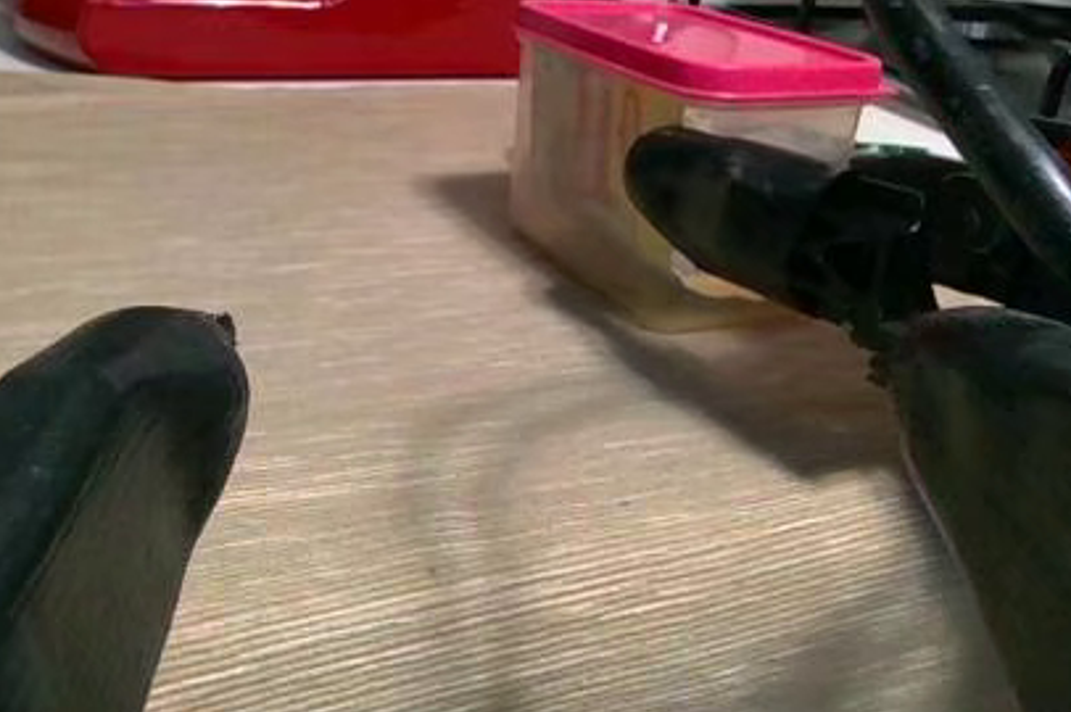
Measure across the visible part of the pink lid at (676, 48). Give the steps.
Real size: about 9.7 cm
Opposite edges: (517, 17), (882, 90)
Apparent size = sqrt((882 - 517)^2 + (90 - 17)^2) = 372 px
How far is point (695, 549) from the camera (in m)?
0.179
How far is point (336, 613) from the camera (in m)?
0.158
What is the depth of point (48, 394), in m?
0.074
